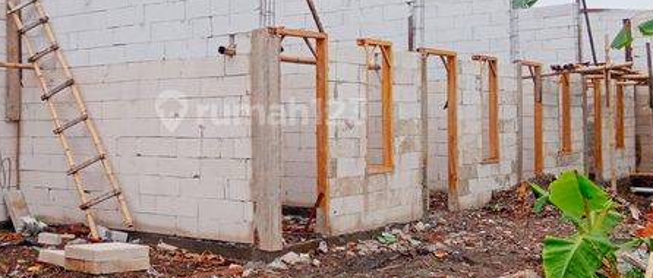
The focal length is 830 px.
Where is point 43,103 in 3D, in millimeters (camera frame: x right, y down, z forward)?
(-3439, -433, 9867)

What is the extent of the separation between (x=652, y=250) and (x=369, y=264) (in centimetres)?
379

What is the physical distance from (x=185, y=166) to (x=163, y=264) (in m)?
1.07

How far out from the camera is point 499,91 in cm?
1263

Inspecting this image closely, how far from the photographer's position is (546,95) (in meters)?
14.0

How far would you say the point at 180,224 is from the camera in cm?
856

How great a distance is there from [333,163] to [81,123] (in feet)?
9.84

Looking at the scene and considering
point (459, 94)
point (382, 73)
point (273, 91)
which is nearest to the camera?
point (273, 91)

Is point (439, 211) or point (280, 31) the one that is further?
point (439, 211)

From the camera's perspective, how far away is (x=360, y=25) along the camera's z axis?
38.4 ft

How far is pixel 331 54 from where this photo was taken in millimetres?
8780

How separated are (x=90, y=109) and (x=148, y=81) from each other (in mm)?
1058

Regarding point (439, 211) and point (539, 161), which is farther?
point (539, 161)

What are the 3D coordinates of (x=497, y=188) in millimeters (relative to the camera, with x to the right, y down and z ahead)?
(2506, 720, 12559)

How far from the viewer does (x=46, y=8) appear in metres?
10.2

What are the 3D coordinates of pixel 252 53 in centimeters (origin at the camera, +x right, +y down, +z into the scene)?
(-71, -82, 791)

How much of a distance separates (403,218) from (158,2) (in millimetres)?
3864

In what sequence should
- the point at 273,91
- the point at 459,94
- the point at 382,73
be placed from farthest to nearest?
the point at 459,94, the point at 382,73, the point at 273,91

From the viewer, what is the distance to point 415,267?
827 cm

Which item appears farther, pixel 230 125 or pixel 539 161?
pixel 539 161

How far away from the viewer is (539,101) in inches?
530

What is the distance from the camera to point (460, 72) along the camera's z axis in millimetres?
11690

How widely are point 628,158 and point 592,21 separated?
122 inches
